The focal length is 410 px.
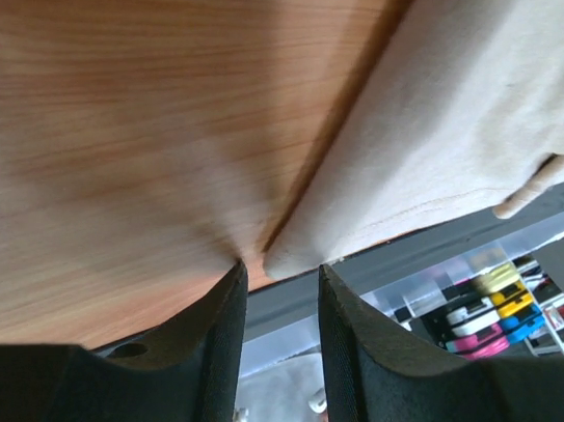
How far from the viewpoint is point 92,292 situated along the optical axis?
0.377 feet

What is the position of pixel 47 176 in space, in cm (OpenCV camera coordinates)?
(-3.8, -0.6, 6.5)

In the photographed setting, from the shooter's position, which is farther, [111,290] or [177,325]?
[111,290]

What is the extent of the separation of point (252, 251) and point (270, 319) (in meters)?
0.128

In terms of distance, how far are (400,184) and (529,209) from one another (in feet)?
0.721

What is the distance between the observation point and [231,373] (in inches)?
4.03

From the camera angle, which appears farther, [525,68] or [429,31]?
[525,68]

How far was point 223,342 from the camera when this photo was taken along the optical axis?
90 mm

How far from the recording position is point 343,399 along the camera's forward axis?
82mm

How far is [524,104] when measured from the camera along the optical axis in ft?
0.347

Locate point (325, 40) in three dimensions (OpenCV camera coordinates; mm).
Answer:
(7, -26, 63)

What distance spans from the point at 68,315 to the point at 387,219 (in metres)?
0.111

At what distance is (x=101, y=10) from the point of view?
1.77 inches

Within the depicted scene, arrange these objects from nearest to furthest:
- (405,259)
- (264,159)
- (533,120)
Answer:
(264,159) → (533,120) → (405,259)

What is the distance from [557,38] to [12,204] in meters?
0.109

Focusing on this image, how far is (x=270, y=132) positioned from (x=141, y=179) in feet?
0.086

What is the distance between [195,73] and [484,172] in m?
0.119

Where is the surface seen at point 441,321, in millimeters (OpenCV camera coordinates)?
(1367, 950, 3425)

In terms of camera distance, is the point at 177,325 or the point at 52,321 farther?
the point at 52,321

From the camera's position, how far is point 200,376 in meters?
0.066

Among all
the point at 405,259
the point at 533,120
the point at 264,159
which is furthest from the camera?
the point at 405,259

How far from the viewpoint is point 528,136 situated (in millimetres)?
125

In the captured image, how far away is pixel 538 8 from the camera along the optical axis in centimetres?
7.0
